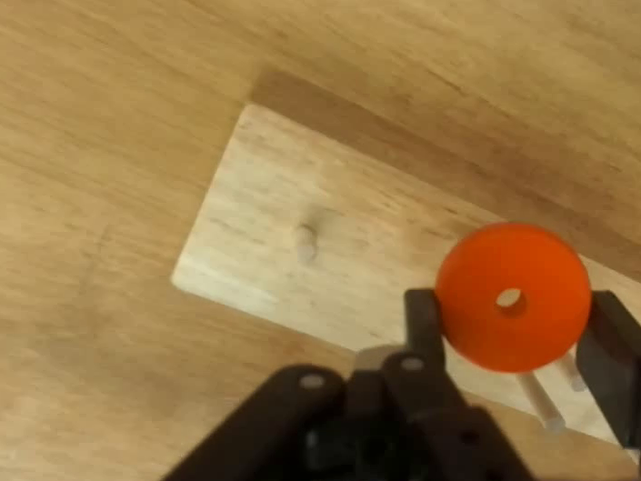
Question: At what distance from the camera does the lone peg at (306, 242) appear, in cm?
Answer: 18.7 cm.

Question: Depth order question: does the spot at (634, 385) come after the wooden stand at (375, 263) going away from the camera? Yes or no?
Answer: No.

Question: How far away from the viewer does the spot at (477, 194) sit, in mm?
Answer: 191 mm.

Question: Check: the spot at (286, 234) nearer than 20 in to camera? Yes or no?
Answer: Yes.

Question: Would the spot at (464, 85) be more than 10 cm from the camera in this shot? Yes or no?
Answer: Yes.

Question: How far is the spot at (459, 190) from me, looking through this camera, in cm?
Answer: 19.1 cm.

